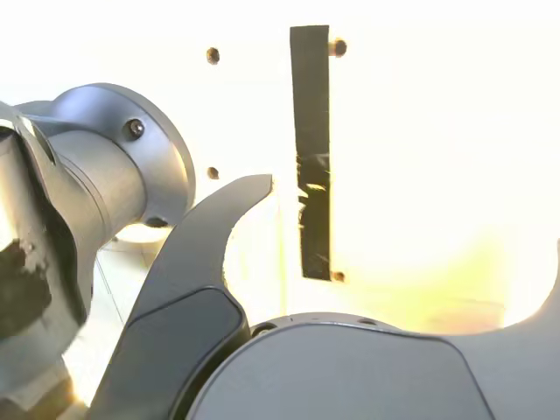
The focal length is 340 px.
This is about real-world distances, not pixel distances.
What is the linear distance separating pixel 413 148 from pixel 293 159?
0.063 metres

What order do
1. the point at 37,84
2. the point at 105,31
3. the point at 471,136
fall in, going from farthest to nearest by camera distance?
the point at 37,84 > the point at 105,31 > the point at 471,136

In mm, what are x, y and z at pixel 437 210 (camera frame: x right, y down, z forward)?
(87, 0, 184)

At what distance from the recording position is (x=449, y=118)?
161 mm

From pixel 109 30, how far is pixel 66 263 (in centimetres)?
12.6

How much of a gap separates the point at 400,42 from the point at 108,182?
0.158m

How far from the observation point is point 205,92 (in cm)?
18.7

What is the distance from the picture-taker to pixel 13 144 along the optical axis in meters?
0.126

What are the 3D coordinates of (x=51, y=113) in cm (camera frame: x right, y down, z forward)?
(-13.3, -5.7, 19.8)

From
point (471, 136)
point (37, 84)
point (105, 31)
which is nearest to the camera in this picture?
point (471, 136)

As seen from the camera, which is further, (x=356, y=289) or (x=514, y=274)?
(x=356, y=289)

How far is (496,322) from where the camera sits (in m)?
0.209

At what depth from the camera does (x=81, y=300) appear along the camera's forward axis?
0.176 metres

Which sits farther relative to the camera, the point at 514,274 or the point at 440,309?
the point at 440,309

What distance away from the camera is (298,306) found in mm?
248

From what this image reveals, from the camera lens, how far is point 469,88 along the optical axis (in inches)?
6.01

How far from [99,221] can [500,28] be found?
201mm

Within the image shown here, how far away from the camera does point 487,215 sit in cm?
17.8

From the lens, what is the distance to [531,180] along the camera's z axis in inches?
6.46

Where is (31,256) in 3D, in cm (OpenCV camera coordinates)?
(-10.3, 1.9, 14.1)

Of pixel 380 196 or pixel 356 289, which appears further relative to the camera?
pixel 356 289

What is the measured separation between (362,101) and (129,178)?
0.133 meters

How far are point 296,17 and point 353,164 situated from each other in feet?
0.252
